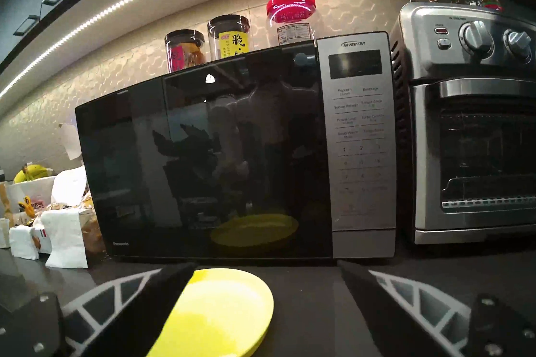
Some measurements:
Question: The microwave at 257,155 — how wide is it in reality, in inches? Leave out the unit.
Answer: 11.2

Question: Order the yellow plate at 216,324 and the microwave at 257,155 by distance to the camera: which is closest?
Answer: yellow plate

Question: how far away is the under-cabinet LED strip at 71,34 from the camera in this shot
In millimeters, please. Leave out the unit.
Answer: 565

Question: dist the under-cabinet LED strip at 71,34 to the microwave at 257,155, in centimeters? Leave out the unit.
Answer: 80.2

